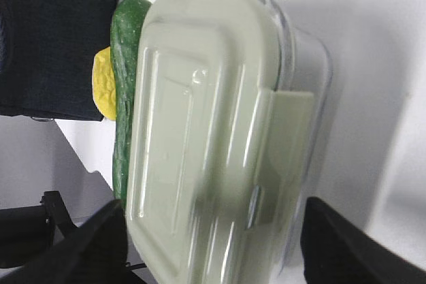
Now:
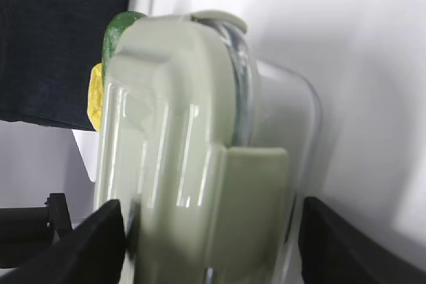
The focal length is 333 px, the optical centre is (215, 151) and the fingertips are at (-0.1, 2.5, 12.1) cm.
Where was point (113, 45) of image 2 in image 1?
[121, 28]
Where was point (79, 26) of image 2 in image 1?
[75, 19]
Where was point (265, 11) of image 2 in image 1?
out of view
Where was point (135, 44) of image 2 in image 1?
[173, 11]
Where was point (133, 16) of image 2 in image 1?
[137, 1]
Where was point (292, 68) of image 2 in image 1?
[309, 31]
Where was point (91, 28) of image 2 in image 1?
[86, 21]
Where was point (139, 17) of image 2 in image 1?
[143, 2]
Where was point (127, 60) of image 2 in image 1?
[164, 26]
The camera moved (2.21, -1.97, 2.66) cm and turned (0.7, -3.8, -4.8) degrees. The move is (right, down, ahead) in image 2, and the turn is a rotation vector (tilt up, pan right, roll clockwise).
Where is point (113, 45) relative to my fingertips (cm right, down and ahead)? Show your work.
Same point in image 1: (121, 28)
Lens distortion: small
Without the rotation = (121, 28) rotated by (-0.7, 3.8, 4.8) degrees = (155, 28)
Parallax in x = 155 − 113 = 42 px
Pixels from centre = 155 − 215 = -60 px
Depth = (focal length × move right − pixels from centre × move ahead) / parallax = (333 × 2.21 − (-60) × 2.66) / 42 = (735.93 − (-159.6)) / 42 = 895.53 / 42 = 21.3 cm
Right of the camera = (x − centre x) × depth / focal length = (113 − 215) × 21.3 / 333 = -6.5 cm
Down from the camera = (y − centre y) × depth / focal length = (45 − 151) × 21.3 / 333 = -6.8 cm
From the fingertips = (right, down, depth) − fingertips = (-6.5, -6.8, 21.3) − (-0.1, 2.5, 12.1) = (-6.4, -9.3, 9.2) cm
Would closing now pinch that exact spot? no
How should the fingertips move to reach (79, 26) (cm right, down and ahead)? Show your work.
Same point in image 1: (75, 19)
Lens distortion: small
Without the rotation = (75, 19) rotated by (-0.7, 3.8, 4.8) degrees = (112, 17)
Parallax in x = 112 − 79 = 33 px
Pixels from centre = 112 − 215 = -103 px
Depth = (focal length × move right − pixels from centre × move ahead) / parallax = (333 × 2.21 − (-103) × 2.66) / 33 = (735.93 − (-273.98)) / 33 = 1009.91 / 33 = 30.6 cm
Right of the camera ≈ -12.3 cm
Down from the camera ≈ -11.3 cm
From the fingertips = (right, down, depth) − fingertips = (-12.3, -11.3, 30.6) − (-0.1, 2.5, 12.1) = (-12.2, -13.8, 18.5) cm
Would closing now pinch that exact spot? no
